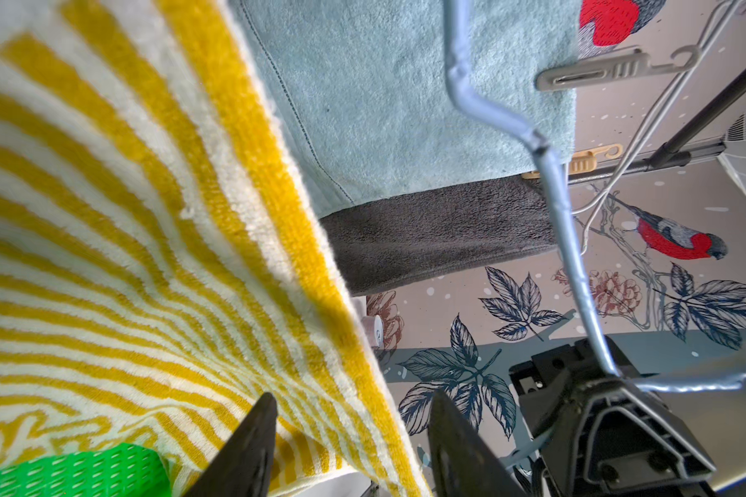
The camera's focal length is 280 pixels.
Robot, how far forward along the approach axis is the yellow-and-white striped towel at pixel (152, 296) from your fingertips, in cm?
4.4 centimetres.
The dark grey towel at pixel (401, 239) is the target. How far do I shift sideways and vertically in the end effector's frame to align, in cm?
Right: 5.8 centimetres, down: 5.5 centimetres.
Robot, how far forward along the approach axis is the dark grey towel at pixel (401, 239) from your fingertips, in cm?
23.1 centimetres.
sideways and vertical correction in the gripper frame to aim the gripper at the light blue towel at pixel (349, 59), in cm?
Left: 0.2 centimetres, up: 11.0 centimetres.
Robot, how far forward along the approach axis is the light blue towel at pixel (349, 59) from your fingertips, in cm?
20.3 centimetres.
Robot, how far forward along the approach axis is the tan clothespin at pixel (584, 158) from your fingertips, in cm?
19.3 centimetres.
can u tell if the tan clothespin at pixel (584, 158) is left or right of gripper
Right.
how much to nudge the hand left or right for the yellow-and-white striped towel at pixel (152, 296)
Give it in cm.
Left: 9.3 centimetres.
